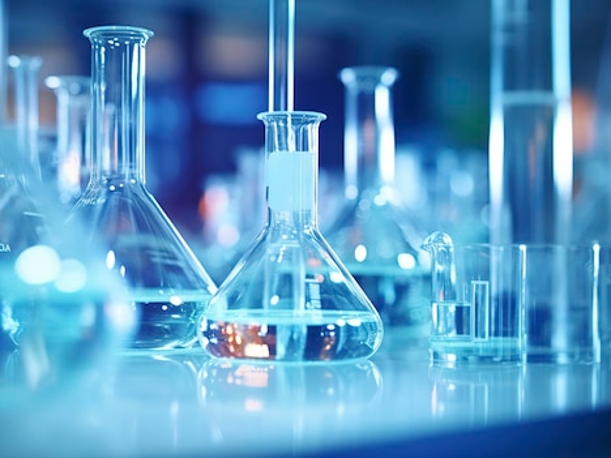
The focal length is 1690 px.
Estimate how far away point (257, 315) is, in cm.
89.1
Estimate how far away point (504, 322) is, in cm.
94.5
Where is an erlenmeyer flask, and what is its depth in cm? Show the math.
Position in the image: (132, 201)
Endpoints: (98, 29), (169, 347)
Apparent span = √((169 - 98)² + (347 - 29)²) = 326 px
True span ≈ 18.0 cm
Depth = focal length × true span / apparent span = 1690 × 18.0 / 326 = 93.3 cm
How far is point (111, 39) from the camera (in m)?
0.929
